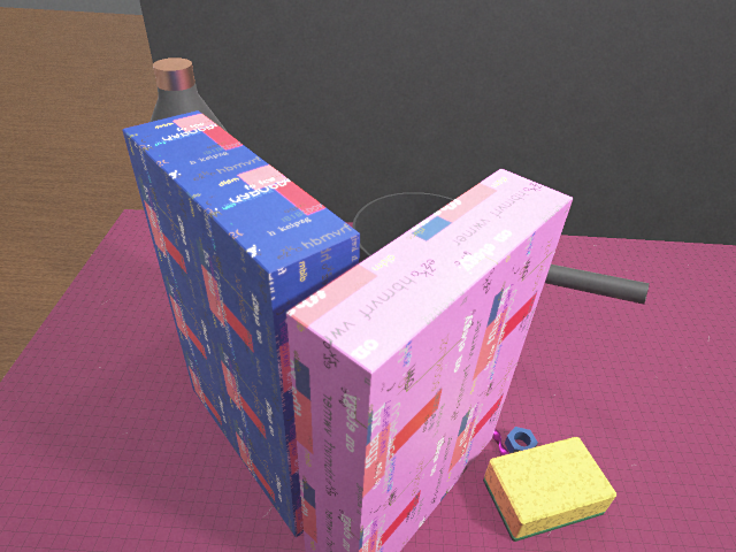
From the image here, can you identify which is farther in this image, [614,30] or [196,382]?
[614,30]

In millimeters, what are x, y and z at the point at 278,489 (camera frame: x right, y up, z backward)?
(-72, -172, -429)

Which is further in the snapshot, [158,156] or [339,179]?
[339,179]

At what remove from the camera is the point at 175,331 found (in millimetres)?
626

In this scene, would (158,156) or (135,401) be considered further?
(135,401)

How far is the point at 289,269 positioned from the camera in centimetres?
27.0

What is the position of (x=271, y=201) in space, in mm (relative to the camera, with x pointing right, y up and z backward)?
(-56, 43, -311)

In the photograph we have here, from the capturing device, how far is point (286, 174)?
1039 millimetres

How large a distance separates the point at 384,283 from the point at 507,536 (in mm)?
308

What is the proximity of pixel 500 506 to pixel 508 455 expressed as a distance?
1.71 inches

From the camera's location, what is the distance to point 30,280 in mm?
1972

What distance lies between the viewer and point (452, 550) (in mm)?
449

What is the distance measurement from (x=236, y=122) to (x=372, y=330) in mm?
823

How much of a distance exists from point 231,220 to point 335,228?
0.058 metres

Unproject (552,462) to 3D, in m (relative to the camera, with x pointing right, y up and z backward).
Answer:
(0.165, -0.167, -0.475)

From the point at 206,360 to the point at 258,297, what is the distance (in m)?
0.194

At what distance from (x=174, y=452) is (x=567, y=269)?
1.439ft

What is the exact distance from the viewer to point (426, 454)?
36.6 centimetres

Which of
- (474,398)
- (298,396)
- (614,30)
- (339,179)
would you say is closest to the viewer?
(298,396)

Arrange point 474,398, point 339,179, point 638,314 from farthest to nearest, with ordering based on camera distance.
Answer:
point 339,179 → point 638,314 → point 474,398

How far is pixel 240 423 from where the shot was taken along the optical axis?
0.445 meters

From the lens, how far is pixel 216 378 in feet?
1.478

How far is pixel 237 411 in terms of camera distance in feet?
1.432
